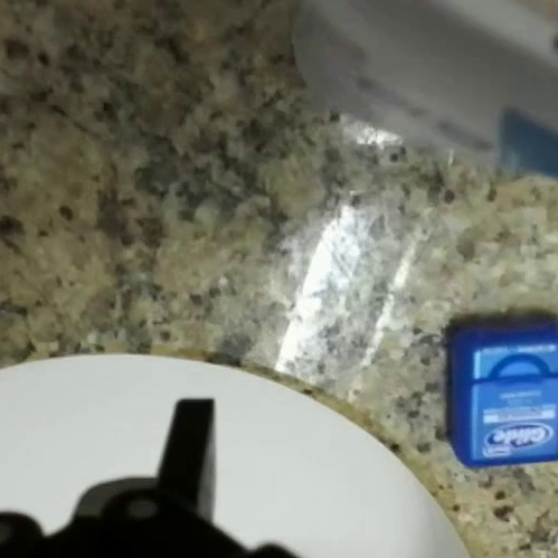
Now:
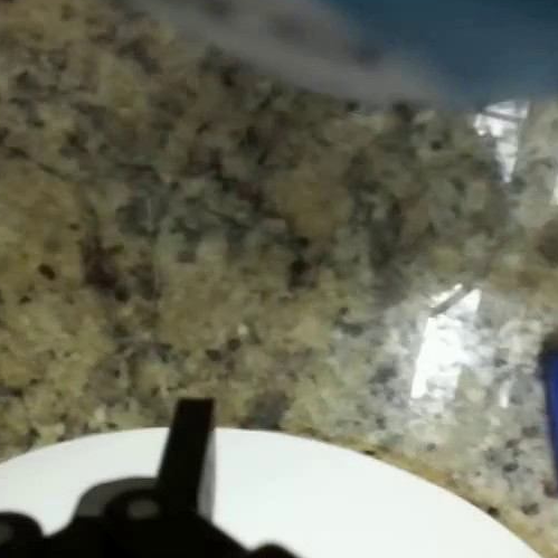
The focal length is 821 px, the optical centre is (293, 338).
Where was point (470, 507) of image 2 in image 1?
[378, 444]
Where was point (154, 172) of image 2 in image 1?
[171, 144]
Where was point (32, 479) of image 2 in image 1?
[21, 385]
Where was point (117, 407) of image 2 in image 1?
[108, 333]
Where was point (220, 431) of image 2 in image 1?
[190, 361]
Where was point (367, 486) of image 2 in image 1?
[301, 417]
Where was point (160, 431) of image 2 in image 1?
[139, 355]
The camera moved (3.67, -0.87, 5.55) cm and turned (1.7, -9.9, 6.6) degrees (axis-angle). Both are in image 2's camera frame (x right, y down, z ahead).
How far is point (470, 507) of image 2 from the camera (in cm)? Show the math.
In image 1: (378, 444)
Lens distortion: small
Without the rotation = (378, 444) rotated by (-1.7, 9.9, -6.6) degrees = (540, 454)
Disparity in x = 540 - 470 = 70 px
Pixels from centre = 540 - 293 = 247 px
Depth = (focal length × move right - pixels from centre × move ahead) / disparity = (821 × 3.67 - 247 × 5.55) / 70 = (3013.07 - 1370.85) / 70 = 1642.22 / 70 = 23.5 cm
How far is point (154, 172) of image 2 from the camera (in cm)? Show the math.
In image 1: (171, 144)
Lens distortion: small
Without the rotation = (171, 144) rotated by (-1.7, 9.9, -6.6) degrees = (294, 179)
Disparity in x = 294 - 154 = 140 px
Pixels from centre = 294 - 293 = 1 px
Depth = (focal length × move right - pixels from centre × move ahead) / disparity = (821 × 3.67 - 1 × 5.55) / 140 = (3013.07 - 5.55) / 140 = 3007.52 / 140 = 21.5 cm
